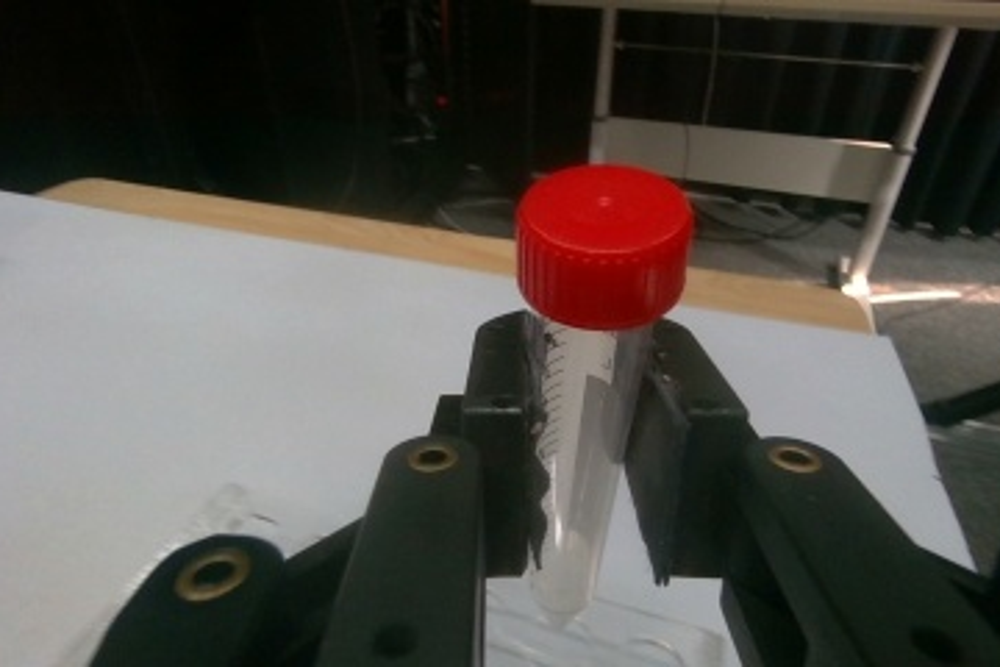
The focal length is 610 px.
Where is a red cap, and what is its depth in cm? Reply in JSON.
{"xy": [604, 234], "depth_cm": 5.7}
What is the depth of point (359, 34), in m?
1.442
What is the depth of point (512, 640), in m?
0.225
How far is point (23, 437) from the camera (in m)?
0.309
